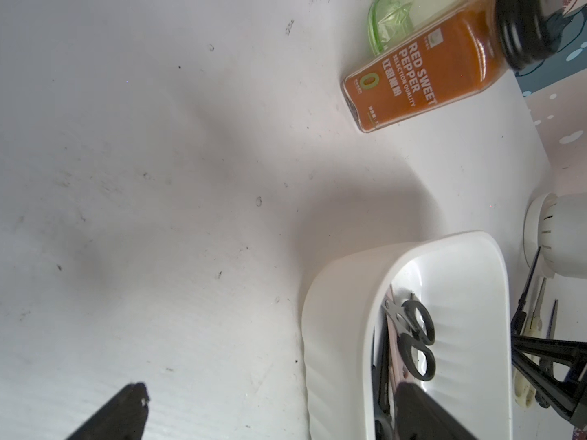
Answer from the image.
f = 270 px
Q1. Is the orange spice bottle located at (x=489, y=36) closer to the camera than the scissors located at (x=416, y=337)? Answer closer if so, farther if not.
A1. closer

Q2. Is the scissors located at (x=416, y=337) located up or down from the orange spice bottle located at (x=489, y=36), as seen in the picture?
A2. down

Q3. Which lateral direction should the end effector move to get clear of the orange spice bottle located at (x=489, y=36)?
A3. left

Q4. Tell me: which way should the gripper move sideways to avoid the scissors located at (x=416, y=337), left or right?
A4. left

